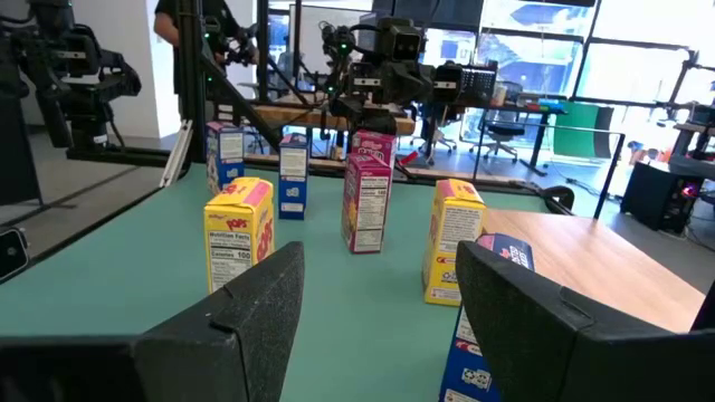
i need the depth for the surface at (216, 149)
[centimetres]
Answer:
60.1
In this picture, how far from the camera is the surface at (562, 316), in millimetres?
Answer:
63
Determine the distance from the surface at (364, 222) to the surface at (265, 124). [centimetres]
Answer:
39.5
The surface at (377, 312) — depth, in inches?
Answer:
14.6
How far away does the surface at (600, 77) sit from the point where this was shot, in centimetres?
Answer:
383.4
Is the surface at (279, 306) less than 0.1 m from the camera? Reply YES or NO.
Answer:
YES.
